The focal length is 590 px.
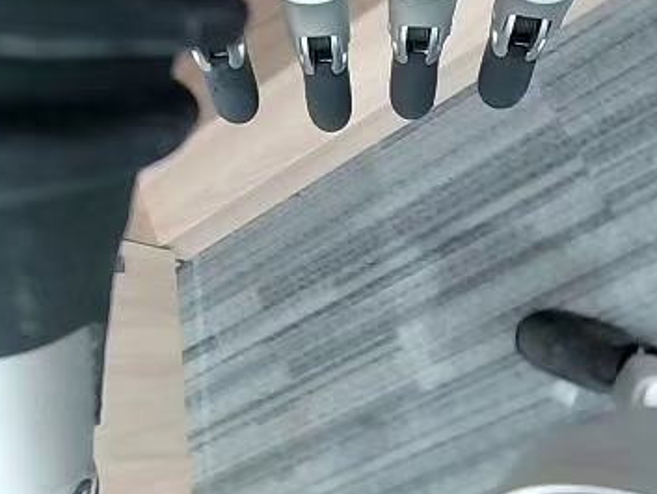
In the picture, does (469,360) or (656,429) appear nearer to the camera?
(656,429)

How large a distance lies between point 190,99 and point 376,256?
61.7cm

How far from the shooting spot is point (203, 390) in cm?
74.3

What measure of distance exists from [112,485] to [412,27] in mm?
562

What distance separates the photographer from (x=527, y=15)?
14.0 cm

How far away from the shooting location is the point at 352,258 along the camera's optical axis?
68.7 cm

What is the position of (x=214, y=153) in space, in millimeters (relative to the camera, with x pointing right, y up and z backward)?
(-141, 114, -714)

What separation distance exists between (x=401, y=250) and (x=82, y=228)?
0.618m

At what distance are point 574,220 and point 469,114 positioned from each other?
15.9 centimetres

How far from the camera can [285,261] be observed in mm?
720

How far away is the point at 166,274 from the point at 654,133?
550mm

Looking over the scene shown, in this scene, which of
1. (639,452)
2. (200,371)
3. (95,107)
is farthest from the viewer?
(200,371)

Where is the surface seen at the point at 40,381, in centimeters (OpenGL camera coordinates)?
(-3.0, -1.4, -6.0)

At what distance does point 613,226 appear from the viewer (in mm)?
585

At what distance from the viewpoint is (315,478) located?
672 millimetres

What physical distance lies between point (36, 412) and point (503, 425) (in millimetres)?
599

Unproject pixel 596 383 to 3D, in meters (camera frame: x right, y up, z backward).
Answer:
(0.249, -0.127, -0.567)

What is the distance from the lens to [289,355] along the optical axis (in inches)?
27.67

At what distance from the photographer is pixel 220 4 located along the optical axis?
61 millimetres

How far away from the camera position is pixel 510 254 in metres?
0.619

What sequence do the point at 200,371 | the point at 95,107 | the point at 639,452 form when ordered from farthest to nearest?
1. the point at 200,371
2. the point at 639,452
3. the point at 95,107

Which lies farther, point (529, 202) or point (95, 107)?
point (529, 202)
